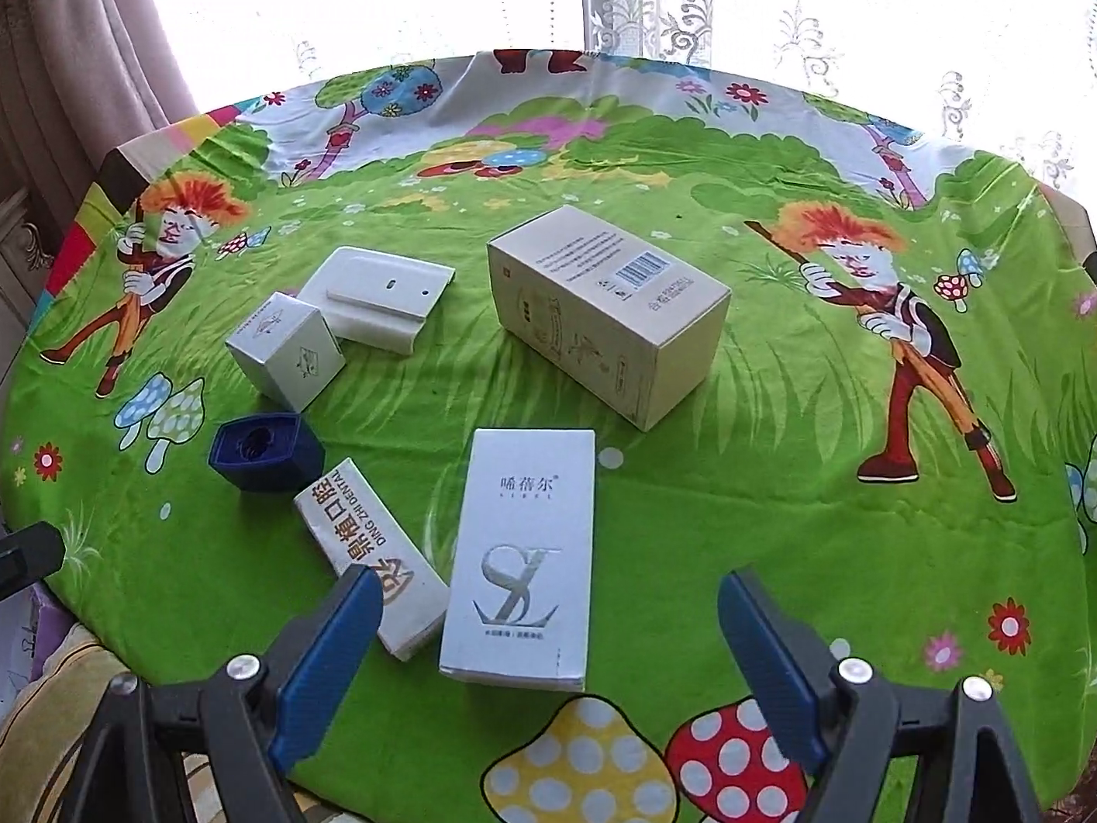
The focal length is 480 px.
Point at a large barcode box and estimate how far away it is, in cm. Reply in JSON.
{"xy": [611, 307], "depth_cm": 16.8}
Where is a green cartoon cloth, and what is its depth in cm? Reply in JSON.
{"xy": [903, 430], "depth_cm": 19.1}
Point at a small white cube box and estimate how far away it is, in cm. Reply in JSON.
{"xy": [283, 349], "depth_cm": 19.0}
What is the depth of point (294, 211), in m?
0.352
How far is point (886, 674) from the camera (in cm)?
13.2
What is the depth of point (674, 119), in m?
0.370
